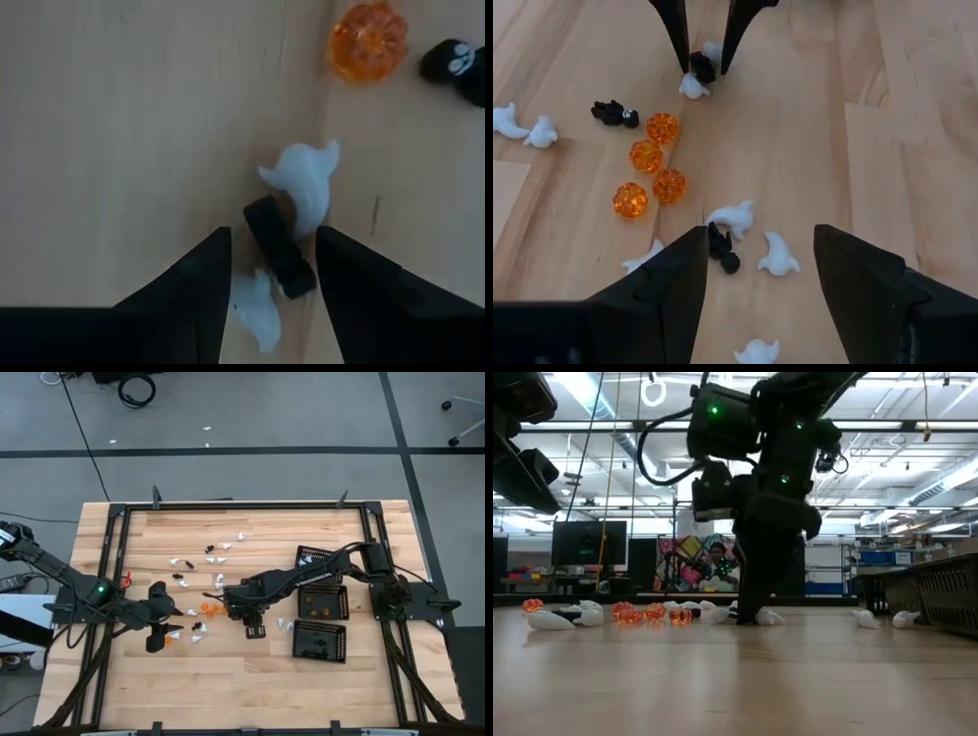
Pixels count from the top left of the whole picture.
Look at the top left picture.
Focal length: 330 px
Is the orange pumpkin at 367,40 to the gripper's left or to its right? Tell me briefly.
Confirmed: right.
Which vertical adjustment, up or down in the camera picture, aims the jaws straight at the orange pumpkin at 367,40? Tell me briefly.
Up in the wrist-cam view.
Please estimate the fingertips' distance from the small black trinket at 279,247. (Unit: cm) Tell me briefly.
Approximately 0.6 cm.
